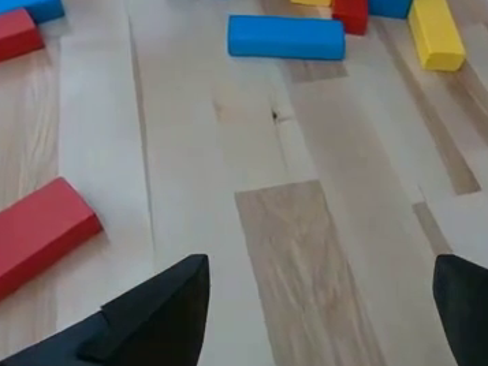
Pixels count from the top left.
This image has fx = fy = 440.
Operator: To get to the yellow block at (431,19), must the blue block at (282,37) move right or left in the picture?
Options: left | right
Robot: right
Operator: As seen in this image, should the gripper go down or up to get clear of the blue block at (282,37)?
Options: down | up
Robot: down
